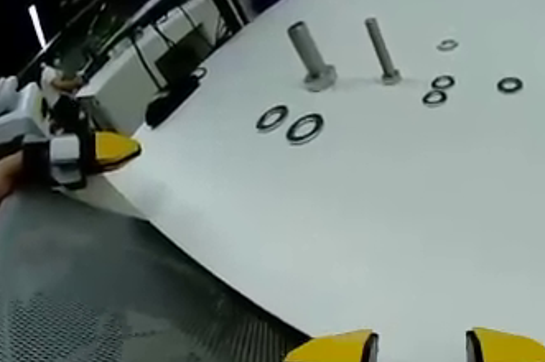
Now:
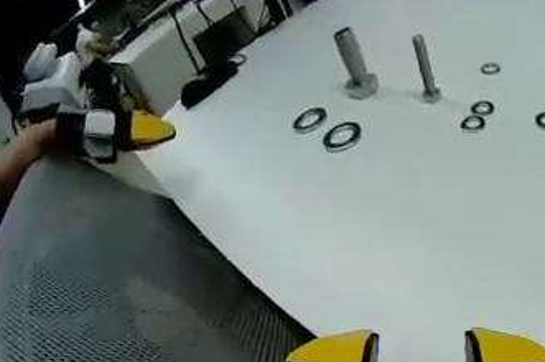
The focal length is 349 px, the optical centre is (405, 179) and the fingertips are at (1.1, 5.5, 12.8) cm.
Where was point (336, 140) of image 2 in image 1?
[299, 133]
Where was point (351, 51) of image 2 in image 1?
[306, 45]
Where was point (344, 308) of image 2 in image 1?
[330, 305]
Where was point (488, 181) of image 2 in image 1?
[456, 153]
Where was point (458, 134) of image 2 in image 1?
[421, 110]
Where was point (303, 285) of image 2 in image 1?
[284, 285]
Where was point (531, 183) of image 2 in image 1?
[499, 149]
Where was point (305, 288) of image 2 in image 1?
[287, 288]
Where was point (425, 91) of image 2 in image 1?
[384, 74]
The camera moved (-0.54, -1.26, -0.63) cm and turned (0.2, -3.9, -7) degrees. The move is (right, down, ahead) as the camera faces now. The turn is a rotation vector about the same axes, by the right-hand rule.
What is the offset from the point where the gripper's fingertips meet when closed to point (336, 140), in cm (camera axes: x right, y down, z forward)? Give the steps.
In image 1: (299, 133)
Lens distortion: small
Without the rotation = (299, 133) rotated by (-0.2, 3.9, 7) degrees = (331, 124)
Disparity in y = 124 - 140 = -16 px
Pixels from centre = 124 - 179 = -55 px
Depth = (focal length * move down - pixels from centre * move ahead) / disparity = (349 * (-1.26) - (-55) * (-0.63)) / (-16) = (-439.74 - 34.65) / (-16) = -474.39 / (-16) = 29.6 cm
Right of the camera ~ -6.0 cm
Down from the camera ~ -3.4 cm
Offset = (right, down, depth) - fingertips = (-6.0, -3.4, 29.6) - (1.1, 5.5, 12.8) = (-7.1, -8.9, 16.8) cm
Between the fingers? no
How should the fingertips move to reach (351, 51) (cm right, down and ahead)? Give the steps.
In image 1: (306, 45)
Lens distortion: too large to triangulate
Estimated depth ~ 30.3 cm
Right of the camera ~ -4.9 cm
Down from the camera ~ -11.8 cm
Offset = (right, down, depth) - fingertips = (-4.9, -11.8, 30.3) - (1.1, 5.5, 12.8) = (-6.0, -17.3, 17.5) cm
Between the fingers? no
